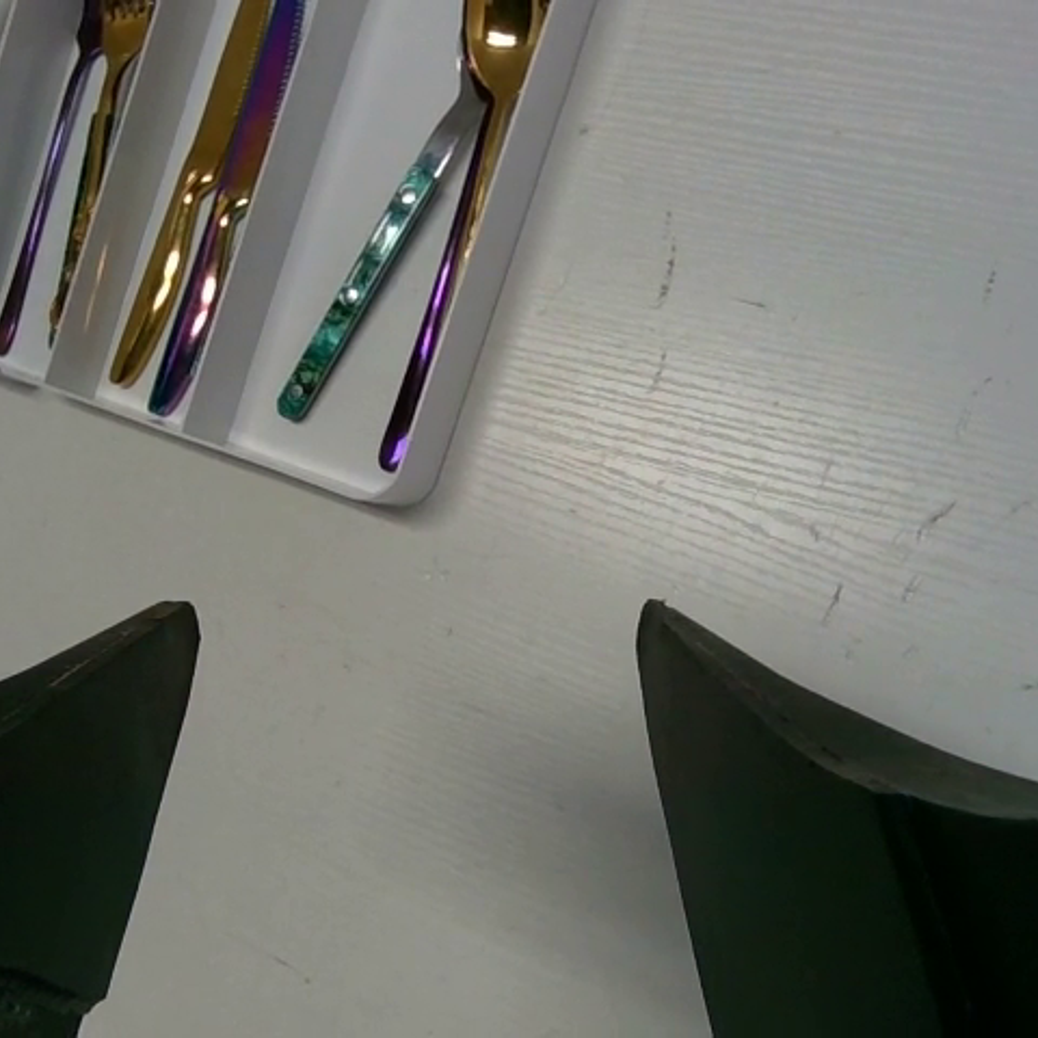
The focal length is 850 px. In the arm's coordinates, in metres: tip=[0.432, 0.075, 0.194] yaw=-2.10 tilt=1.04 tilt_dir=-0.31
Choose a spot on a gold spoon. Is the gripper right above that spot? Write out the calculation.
Gold spoon: at (496, 87)
Spot straight below the gripper: (605, 627)
Error right in the image ≈ -0.035 m
Error up in the image ≈ 0.211 m
Image right, in the arm's axes = (cos(yaw), sin(yaw)) = (cos(-2.10), sin(-2.10)) = (-0.505, -0.863)
Image up, in the arm's axes = (-sin(yaw), cos(yaw)) = (0.863, -0.505)
Move = error right × image right + error up × image up = -0.035 × (-0.505, -0.863) + 0.211 × (0.863, -0.505) = (0.200, -0.076) m
Goal = tip + move = (0.432, 0.075) + (0.200, -0.076) = (0.632, -0.001) m
Distance to move = √(0.200² + (-0.076)²) = 0.214 m
Lined up (within 0.02 m)? 0.214 ≥ 0.02, so no
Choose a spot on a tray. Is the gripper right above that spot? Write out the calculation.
Tray: at (405, 481)
Spot straight below the gripper: (605, 627)
Error right in the image ≈ -0.072 m
Error up in the image ≈ 0.055 m
Image right, in the arm's axes = (cos(yaw), sin(yaw)) = (cos(-2.10), sin(-2.10)) = (-0.505, -0.863)
Image up, in the arm's axes = (-sin(yaw), cos(yaw)) = (0.863, -0.505)
Move = error right × image right + error up × image up = -0.072 × (-0.505, -0.863) + 0.055 × (0.863, -0.505) = (0.084, 0.034) m
Goal = tip + move = (0.432, 0.075) + (0.084, 0.034) = (0.516, 0.109) m
Distance to move = √(0.084² + 0.034²) = 0.091 m
Lined up (within 0.02 m)? 0.091 ≥ 0.02, so no
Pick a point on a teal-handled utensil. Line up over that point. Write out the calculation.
Teal-handled utensil: at (375, 282)
Spot straight below the gripper: (605, 627)
Error right in the image ≈ -0.089 m
Error up in the image ≈ 0.140 m
Image right, in the arm's axes = (cos(yaw), sin(yaw)) = (cos(-2.10), sin(-2.10)) = (-0.505, -0.863)
Image up, in the arm's axes = (-sin(yaw), cos(yaw)) = (0.863, -0.505)
Move = error right × image right + error up × image up = -0.089 × (-0.505, -0.863) + 0.140 × (0.863, -0.505) = (0.166, 0.006) m
Goal = tip + move = (0.432, 0.075) + (0.166, 0.006) = (0.598, 0.081) m
Distance to move = √(0.166² + 0.006²) = 0.166 m
Lined up already (within 0.02 m)? 0.166 ≥ 0.02, so no
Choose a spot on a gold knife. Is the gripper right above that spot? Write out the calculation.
Gold knife: at (187, 213)
Spot straight below the gripper: (605, 627)
Error right in the image ≈ -0.186 m
Error up in the image ≈ 0.188 m
Image right, in the arm's axes = (cos(yaw), sin(yaw)) = (cos(-2.10), sin(-2.10)) = (-0.505, -0.863)
Image up, in the arm's axes = (-sin(yaw), cos(yaw)) = (0.863, -0.505)
Move = error right × image right + error up × image up = -0.186 × (-0.505, -0.863) + 0.188 × (0.863, -0.505) = (0.256, 0.066) m
Goal = tip + move = (0.432, 0.075) + (0.256, 0.066) = (0.688, 0.141) m
Distance to move = √(0.256² + 0.066²) = 0.264 m
Lined up (within 0.02 m)? 0.264 ≥ 0.02, so no
